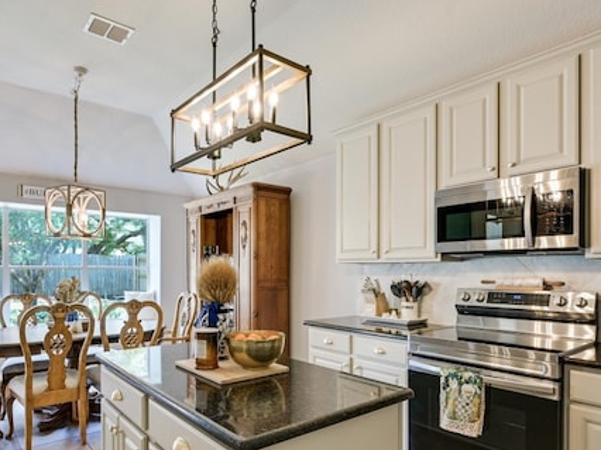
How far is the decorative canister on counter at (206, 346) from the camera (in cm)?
168.2
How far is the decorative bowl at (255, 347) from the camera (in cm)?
161.1
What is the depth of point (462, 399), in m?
2.27
